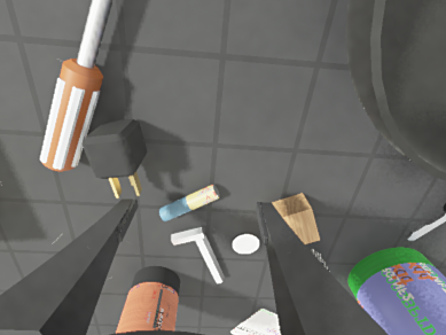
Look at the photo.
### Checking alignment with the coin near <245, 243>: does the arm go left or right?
right

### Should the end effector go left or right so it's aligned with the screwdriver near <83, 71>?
left

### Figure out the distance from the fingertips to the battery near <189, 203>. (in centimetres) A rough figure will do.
2

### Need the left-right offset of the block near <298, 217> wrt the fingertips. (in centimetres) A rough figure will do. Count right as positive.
7

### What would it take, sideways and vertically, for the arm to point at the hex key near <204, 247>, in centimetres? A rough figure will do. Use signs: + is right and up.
[0, -6]

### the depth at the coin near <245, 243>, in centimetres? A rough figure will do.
19

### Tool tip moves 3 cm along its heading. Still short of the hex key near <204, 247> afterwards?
Nope

